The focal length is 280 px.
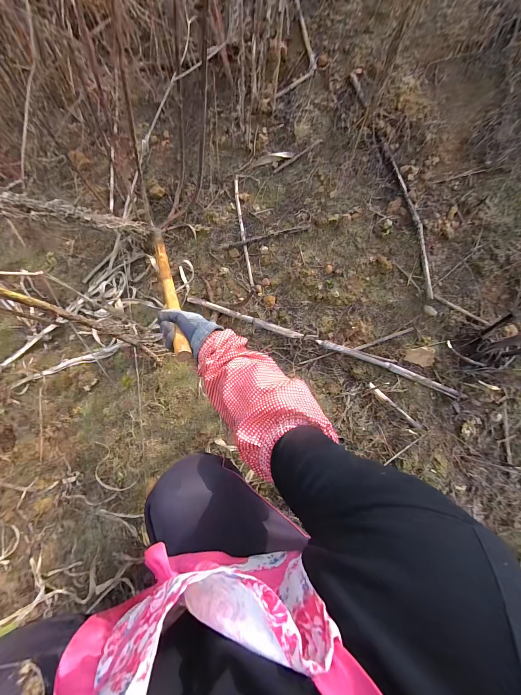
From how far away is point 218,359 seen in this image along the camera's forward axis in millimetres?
431

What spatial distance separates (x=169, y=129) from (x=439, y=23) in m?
0.790

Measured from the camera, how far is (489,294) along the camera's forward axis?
2.423 ft

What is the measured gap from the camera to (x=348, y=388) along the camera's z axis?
0.794 metres

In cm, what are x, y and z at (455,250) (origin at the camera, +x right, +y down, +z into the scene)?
(52.7, -26.3, 76.4)

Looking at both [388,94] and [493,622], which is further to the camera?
[388,94]

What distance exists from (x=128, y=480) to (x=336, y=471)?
64.3 centimetres

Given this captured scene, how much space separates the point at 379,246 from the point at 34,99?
3.831 ft

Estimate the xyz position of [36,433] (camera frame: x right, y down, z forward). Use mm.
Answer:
(-584, 223, 735)

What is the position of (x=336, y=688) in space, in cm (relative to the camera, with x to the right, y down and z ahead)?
(3.7, 16.5, 13.7)

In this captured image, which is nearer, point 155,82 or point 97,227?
point 97,227

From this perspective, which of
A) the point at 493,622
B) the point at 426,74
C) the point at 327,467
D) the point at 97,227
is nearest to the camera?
the point at 493,622

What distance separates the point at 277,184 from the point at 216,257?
0.919 feet

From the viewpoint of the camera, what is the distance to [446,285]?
0.780m

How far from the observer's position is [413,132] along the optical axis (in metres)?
0.744

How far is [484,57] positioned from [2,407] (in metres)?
1.520

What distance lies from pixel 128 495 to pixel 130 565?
0.482 feet

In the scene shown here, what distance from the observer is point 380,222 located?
78.6cm

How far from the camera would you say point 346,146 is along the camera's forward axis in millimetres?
791

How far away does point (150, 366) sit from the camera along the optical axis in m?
0.759

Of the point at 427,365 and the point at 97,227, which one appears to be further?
the point at 427,365

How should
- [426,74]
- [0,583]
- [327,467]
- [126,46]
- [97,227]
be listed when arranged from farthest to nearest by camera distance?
[126,46], [426,74], [0,583], [97,227], [327,467]

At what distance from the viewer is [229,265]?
2.802ft
